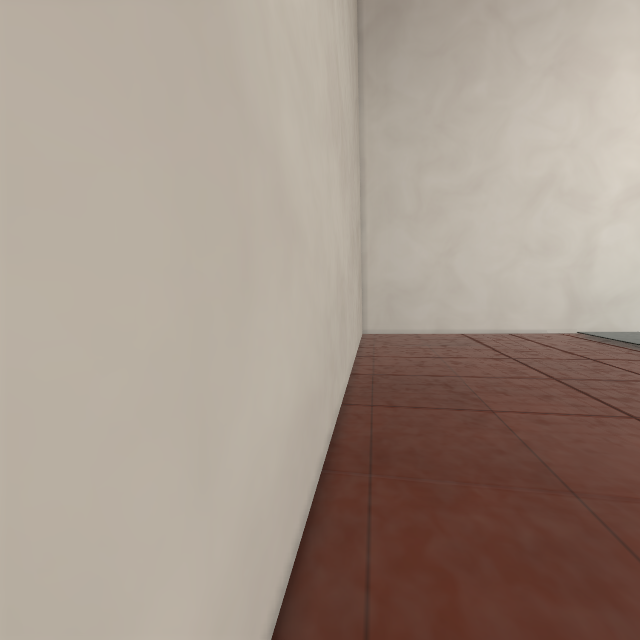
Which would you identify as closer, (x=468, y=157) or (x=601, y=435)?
(x=601, y=435)

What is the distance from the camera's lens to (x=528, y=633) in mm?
303

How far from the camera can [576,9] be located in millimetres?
2011

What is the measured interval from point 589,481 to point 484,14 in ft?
10.285

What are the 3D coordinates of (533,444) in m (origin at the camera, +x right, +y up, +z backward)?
(0.506, -0.295, -0.667)

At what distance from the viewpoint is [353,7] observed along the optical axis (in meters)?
1.826

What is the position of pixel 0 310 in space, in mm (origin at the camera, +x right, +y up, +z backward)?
(-99, 3, -87)

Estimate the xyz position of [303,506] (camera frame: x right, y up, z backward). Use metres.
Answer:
(-0.026, -0.293, -0.442)

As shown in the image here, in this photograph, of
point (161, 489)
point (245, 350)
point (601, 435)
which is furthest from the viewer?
point (601, 435)

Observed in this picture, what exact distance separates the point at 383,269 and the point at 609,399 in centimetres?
171.8

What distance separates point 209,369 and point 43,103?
0.489 feet

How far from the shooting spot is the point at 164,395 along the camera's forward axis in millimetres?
154

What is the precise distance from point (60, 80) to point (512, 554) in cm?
62.5

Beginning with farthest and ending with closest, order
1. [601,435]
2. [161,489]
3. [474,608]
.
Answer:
[601,435], [474,608], [161,489]

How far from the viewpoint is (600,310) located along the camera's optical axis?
7.089 feet

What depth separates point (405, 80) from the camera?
7.423 ft

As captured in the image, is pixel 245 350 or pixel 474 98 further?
pixel 474 98

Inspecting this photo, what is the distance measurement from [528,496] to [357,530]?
319mm

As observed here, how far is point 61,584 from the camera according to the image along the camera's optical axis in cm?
10.3

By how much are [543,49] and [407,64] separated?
0.963 m

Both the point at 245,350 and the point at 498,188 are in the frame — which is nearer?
the point at 245,350

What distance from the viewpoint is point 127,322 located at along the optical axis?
132mm

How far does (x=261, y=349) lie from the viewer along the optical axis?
0.940 feet
